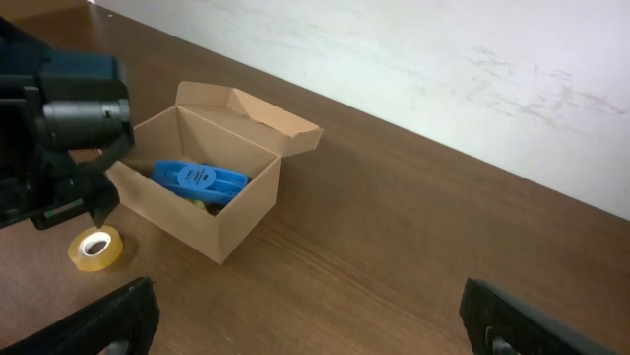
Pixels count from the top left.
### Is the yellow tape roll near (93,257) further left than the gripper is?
yes

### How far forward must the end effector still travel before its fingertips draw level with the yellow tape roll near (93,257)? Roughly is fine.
about 23 cm

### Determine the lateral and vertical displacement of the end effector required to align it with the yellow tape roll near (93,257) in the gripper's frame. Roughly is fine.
27 cm left; 18 cm down

